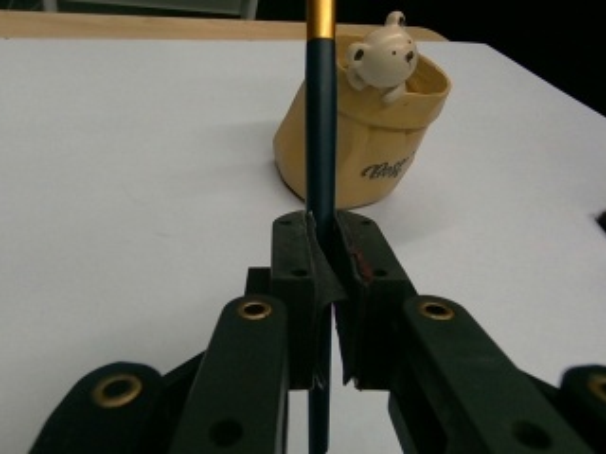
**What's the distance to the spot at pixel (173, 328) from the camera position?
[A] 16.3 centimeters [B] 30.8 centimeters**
[A] 16.3 centimeters

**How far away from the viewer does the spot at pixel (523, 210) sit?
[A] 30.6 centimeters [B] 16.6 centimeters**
[A] 30.6 centimeters

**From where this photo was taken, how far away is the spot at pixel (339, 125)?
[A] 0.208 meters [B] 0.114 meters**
[A] 0.208 meters

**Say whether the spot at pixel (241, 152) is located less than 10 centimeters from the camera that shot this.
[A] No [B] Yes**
[A] No

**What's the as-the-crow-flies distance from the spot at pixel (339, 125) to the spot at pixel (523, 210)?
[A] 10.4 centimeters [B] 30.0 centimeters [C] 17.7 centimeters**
[C] 17.7 centimeters

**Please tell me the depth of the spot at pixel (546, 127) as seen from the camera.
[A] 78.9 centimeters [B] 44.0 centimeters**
[B] 44.0 centimeters

